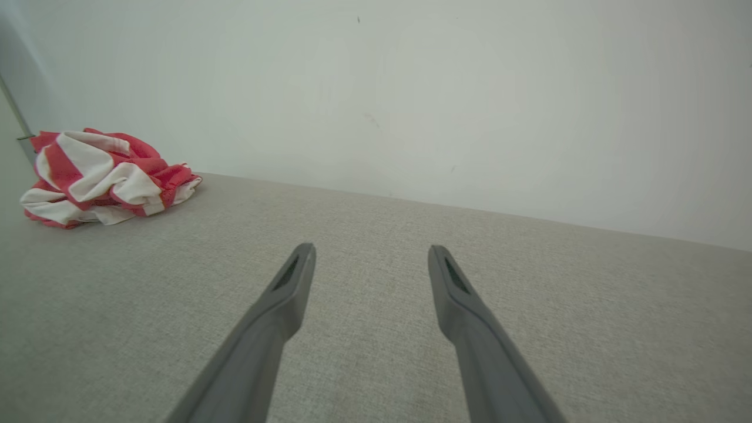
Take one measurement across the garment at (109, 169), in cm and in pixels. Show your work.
Actual size ≈ 10.5 cm
Edge pixels: (107, 133), (113, 224)
Size in pixels = √((113 − 107)² + (224 − 133)²) = 91 px
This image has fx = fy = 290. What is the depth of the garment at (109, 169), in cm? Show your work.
Distance = focal length × actual size ÷ size in pixels = 290 × 10.5 ÷ 91 = 33.5 cm
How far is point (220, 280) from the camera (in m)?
0.25
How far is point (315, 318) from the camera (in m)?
0.21
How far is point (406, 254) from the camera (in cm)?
27.3
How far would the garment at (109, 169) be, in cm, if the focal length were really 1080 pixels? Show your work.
Distance = focal length × actual size ÷ size in pixels = 1080 × 10.5 ÷ 91 = 124.6 cm
